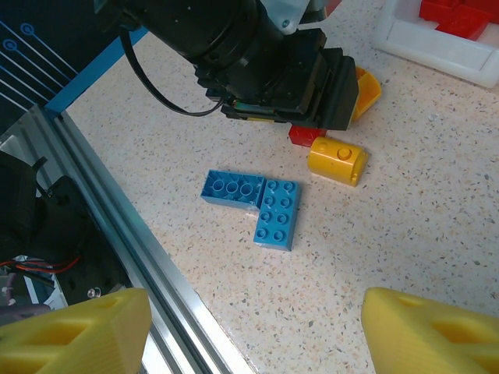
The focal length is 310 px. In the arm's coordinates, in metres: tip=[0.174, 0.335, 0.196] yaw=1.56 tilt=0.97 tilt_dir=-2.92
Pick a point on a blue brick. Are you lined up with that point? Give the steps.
Blue brick: pixel (274, 233)
Spot straight below the gripper: (327, 328)
Gap right in the image ≈ -0.034 m
Gap up in the image ≈ 0.079 m
Image right, in the arm's axes = (cos(yaw), sin(yaw)) = (cos(1.56), sin(1.56)) = (0.011, 1.000)
Image up, in the arm's axes = (-sin(yaw), cos(yaw)) = (-1.000, 0.011)
Move = gap right * image right + gap up * image up = -0.034 * (0.011, 1.000) + 0.079 * (-1.000, 0.011) = (-0.079, -0.033) m
Goal = tip + move = (0.174, 0.335) + (-0.079, -0.033) = (0.095, 0.302) m
Distance to move = sqrt((-0.079)^2 + (-0.033)^2) = 0.086 m
Lined up (within 0.02 m)? 0.086 >= 0.02, so no
